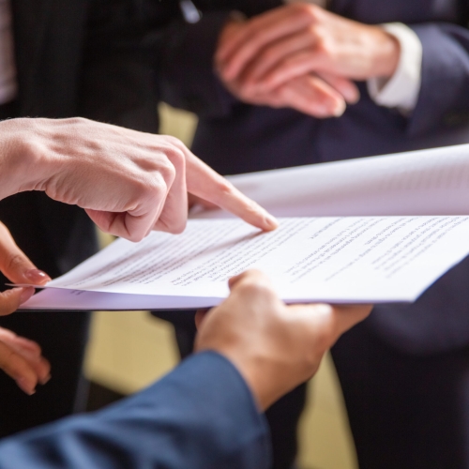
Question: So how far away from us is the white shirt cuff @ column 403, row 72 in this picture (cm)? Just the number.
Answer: 75.1

